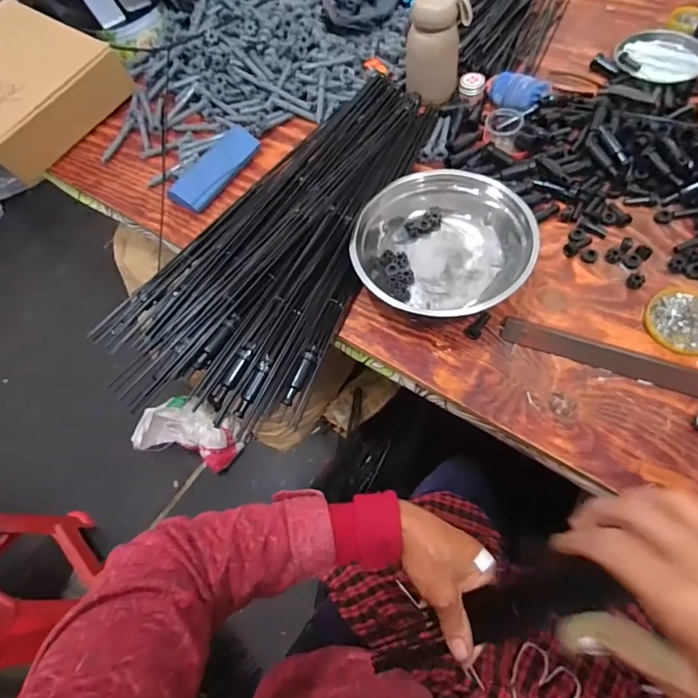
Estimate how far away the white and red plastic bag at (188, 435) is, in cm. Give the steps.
Edges: (141, 416), (244, 446)
Physical size ≈ 29.1 cm
Size in pixels = sqrt((244 - 141)^2 + (446 - 416)^2) = 107 px
Focal length ≈ 460 px
Depth = focal length * physical size / size in pixels = 460 * 29.1 / 107 = 125.1 cm
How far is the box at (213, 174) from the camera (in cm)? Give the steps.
Edges: (248, 131), (179, 205)
Physical size ≈ 16.0 cm
Size in pixels = sqrt((248 - 179)^2 + (205 - 131)^2) = 101 px
Depth = focal length * physical size / size in pixels = 460 * 16.0 / 101 = 72.9 cm
